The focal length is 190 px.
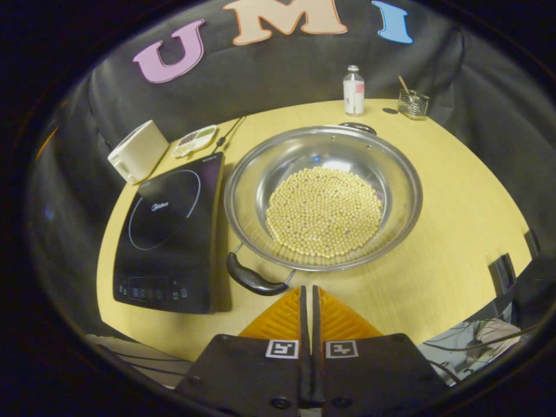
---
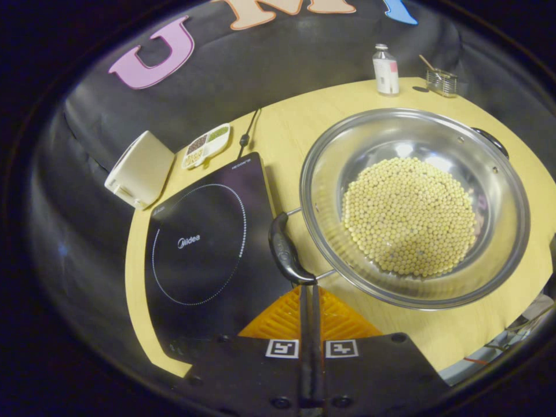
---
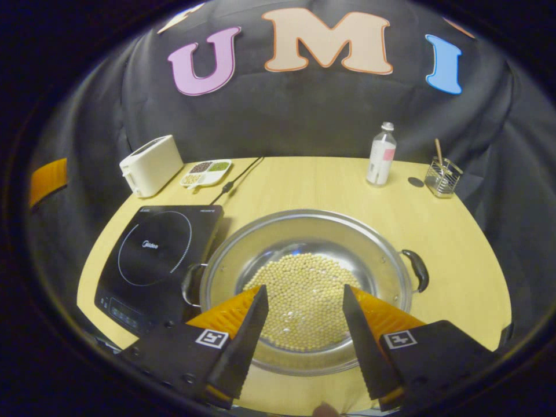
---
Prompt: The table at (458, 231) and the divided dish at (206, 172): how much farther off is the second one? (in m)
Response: 0.284 meters

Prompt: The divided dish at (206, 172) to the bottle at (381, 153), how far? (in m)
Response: 0.522 meters

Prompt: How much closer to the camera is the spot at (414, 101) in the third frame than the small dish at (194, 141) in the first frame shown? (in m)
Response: 0.187 meters

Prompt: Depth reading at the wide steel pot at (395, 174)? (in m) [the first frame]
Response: 0.246 meters

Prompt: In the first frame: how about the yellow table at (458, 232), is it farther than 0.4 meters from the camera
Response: no

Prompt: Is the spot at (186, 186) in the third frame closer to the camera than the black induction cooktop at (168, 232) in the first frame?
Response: no

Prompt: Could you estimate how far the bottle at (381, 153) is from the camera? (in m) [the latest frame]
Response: 0.386 meters

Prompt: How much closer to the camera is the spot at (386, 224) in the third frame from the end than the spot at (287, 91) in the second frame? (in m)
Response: 0.237 meters

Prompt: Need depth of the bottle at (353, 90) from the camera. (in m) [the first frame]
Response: 0.389 meters

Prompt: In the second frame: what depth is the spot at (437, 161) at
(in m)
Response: 0.193 meters

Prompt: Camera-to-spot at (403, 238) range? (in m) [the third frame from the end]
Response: 0.164 meters

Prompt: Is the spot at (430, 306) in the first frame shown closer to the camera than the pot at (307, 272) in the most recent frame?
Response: yes

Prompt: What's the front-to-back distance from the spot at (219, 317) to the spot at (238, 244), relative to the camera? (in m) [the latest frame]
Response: 0.195 meters

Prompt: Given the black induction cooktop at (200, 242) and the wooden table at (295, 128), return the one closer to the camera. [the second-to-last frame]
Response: the black induction cooktop

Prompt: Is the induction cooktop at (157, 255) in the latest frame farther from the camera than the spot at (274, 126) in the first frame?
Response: no

